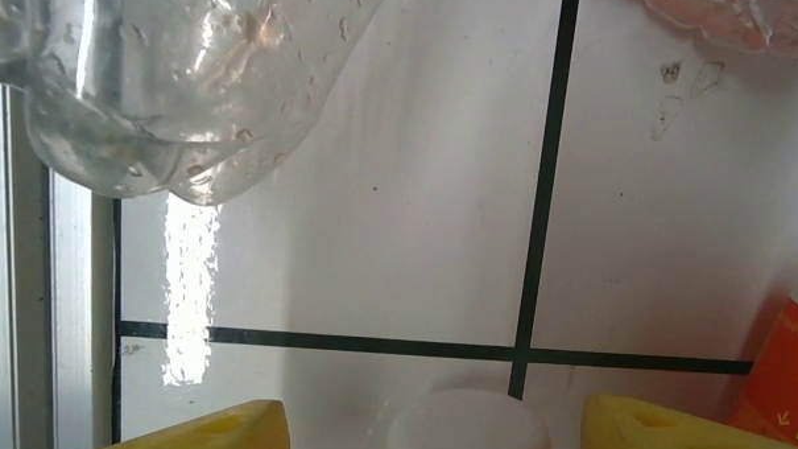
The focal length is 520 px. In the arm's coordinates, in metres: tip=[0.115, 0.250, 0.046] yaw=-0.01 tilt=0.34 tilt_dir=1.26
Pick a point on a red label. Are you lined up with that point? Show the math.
Red label: at (793, 396)
Spot straight below the gripper: (415, 349)
Gap right in the image ≈ 0.074 m
Gap up in the image ≈ -0.002 m
Image right, in the arm's axes = (cos(yaw), sin(yaw)) = (cos(-0.01), sin(-0.01)) = (1.000, -0.010)
Image up, in the arm's axes = (-sin(yaw), cos(yaw)) = (0.010, 1.000)
Move = gap right × image right + gap up × image up = 0.074 × (1.000, -0.010) + (-0.002) × (0.010, 1.000) = (0.074, -0.003) m
Target = tip + move = (0.115, 0.250) + (0.074, -0.003) = (0.189, 0.247) m
Length of the move = √(0.074² + (-0.003)²) = 0.074 m
Lined up (within 0.02 m)? 0.074 ≥ 0.02, so no
